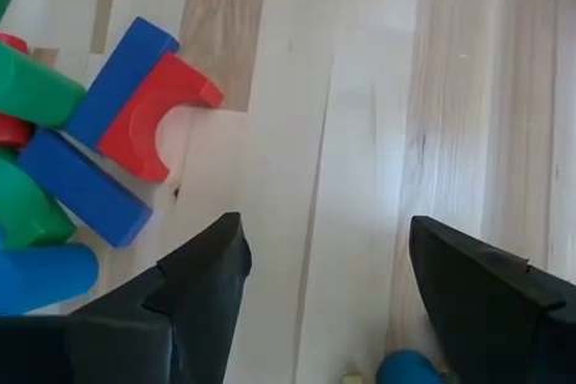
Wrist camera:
Quick one, camera's view: which side of the small blue block at (146, 41) is closer to the gripper, left or right?
right
If x were measured rightward from the left edge, which of the small blue block at (146, 41) and the image centre would have the higher x, the object or the centre?
the centre
